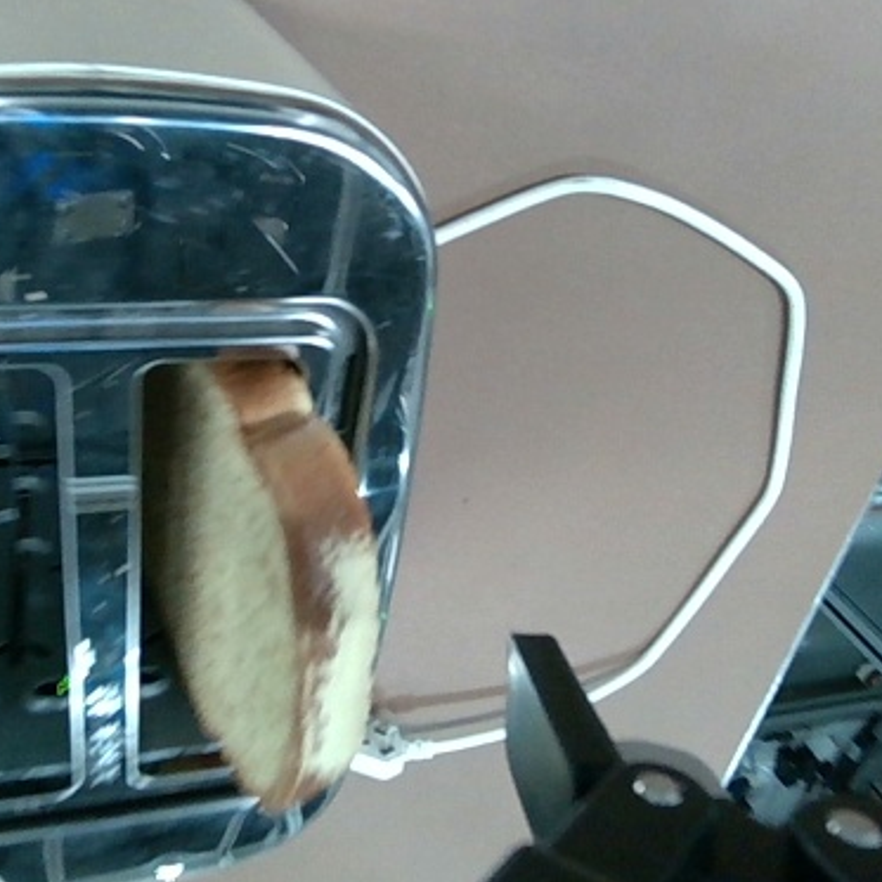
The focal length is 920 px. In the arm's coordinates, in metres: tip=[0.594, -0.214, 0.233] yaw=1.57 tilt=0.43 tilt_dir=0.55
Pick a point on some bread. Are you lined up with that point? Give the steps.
Bread: pixel (256, 575)
Where the gripper would land: (213, 515)
Offset right in the image ≈ 0.006 m
Offset up in the image ≈ -0.005 m
Image right, in the arm's axes = (cos(yaw), sin(yaw)) = (cos(1.57), sin(1.57)) = (0.001, 1.000)
Image up, in the arm's axes = (-sin(yaw), cos(yaw)) = (-1.000, 0.001)
Move = offset right × image right + offset up × image up = 0.006 × (0.001, 1.000) + (-0.005) × (-1.000, 0.001) = (0.005, 0.006) m
Target = tip + move = (0.594, -0.214) + (0.005, 0.006) = (0.599, -0.208) m
Distance to move = √(0.005² + 0.006²) = 0.008 m
Lined up (within 0.02 m)? 0.008 < 0.02, so yes
